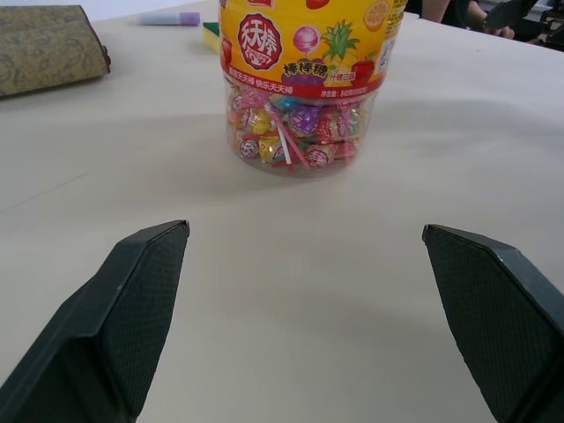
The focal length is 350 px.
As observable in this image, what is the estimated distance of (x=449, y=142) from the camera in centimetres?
30.2

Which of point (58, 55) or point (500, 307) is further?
point (58, 55)

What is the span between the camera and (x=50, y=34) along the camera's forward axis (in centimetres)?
31.3

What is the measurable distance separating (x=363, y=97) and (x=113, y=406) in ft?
0.668

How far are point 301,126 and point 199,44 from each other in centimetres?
31.9

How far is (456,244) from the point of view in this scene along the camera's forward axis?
0.085 meters

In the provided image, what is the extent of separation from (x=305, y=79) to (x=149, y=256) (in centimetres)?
15.9

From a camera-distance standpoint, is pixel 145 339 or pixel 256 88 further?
pixel 256 88

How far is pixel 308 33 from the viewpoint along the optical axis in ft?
0.600

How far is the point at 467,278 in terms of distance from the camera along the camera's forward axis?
0.079m

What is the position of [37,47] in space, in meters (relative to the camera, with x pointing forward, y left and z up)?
(0.304, 0.217, 0.147)

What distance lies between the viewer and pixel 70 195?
8.62 inches

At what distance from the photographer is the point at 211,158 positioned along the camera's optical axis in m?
0.262

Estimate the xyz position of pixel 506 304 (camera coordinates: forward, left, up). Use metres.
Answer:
(0.066, -0.043, -0.018)

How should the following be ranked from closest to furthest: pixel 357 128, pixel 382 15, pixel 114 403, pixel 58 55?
pixel 114 403, pixel 382 15, pixel 357 128, pixel 58 55

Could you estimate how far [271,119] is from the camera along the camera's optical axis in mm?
230

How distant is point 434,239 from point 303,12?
0.139 m

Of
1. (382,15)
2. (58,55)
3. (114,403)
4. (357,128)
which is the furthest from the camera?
(58,55)

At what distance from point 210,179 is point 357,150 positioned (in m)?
0.109

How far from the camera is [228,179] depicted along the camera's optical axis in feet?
0.798

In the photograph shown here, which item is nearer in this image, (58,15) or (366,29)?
(366,29)

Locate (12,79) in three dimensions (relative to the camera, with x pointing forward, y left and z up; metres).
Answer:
(0.296, 0.233, 0.115)

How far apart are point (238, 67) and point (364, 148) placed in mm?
123
